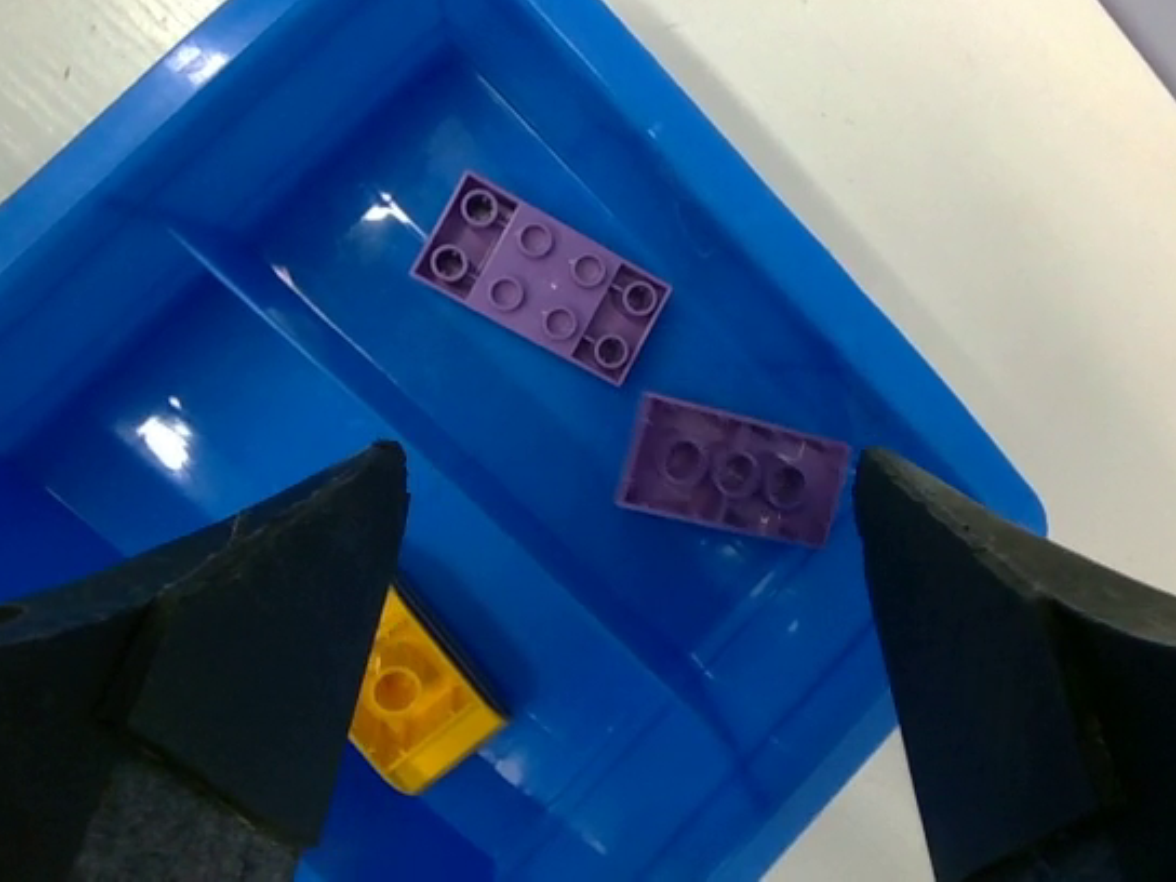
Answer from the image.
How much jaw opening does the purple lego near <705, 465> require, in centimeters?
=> 3.1 centimeters.
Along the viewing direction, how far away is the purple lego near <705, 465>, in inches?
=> 9.2 inches.
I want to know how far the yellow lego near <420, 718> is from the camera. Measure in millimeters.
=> 224 millimeters.
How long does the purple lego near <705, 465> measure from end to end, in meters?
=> 0.061 meters.
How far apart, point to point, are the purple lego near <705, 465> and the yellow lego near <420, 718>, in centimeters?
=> 10.1 centimeters.
